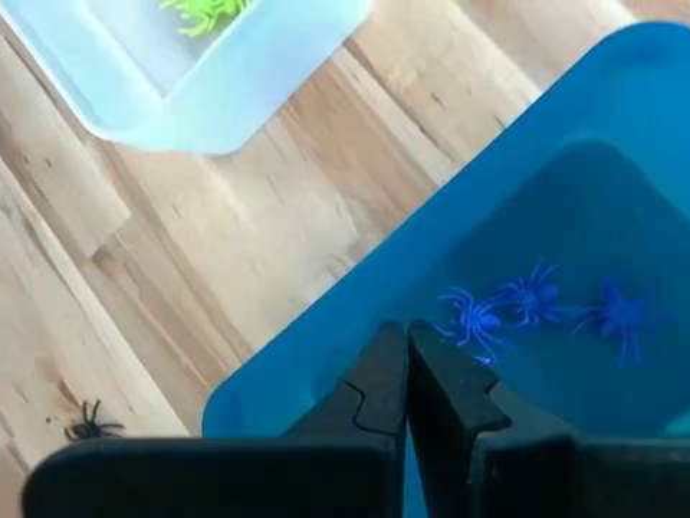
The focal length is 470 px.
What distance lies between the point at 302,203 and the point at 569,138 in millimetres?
115

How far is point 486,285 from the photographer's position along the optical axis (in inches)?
7.44

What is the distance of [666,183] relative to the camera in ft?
0.56

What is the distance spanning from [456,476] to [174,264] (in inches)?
7.69

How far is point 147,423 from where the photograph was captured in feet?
0.77

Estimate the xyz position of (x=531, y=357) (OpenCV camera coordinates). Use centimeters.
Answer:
(7.5, 3.9, 18.4)

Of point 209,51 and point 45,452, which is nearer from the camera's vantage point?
point 209,51

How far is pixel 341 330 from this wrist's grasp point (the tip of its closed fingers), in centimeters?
9.9

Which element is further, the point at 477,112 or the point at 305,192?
the point at 305,192

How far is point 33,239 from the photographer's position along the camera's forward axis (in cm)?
25.6

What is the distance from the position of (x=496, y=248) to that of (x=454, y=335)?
40 millimetres

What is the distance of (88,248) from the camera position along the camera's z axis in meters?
0.25

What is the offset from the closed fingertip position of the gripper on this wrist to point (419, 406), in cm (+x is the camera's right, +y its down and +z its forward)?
(-0.2, 0.9, -2.3)

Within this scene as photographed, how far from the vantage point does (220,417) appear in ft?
0.50

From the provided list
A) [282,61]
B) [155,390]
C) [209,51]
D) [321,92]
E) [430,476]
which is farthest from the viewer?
[155,390]

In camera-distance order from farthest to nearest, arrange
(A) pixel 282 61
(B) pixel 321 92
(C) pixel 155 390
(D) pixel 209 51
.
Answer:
(C) pixel 155 390, (B) pixel 321 92, (A) pixel 282 61, (D) pixel 209 51

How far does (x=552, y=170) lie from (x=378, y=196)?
0.235ft

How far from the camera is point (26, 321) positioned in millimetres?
257

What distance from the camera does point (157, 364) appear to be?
9.20 inches

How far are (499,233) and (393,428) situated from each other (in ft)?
0.47

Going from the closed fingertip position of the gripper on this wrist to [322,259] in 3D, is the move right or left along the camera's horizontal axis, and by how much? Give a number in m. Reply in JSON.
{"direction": "left", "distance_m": 0.025}

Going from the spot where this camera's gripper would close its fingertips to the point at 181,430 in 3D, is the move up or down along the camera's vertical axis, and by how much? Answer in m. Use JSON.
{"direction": "down", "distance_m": 0.065}

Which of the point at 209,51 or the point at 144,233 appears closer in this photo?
the point at 209,51

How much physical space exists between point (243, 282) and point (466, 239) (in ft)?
0.34

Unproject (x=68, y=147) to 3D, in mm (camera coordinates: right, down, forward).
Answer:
(-146, -59, 251)

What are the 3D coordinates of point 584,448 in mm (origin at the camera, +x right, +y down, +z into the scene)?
(18, 14, 34)

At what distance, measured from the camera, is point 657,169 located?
0.17 m
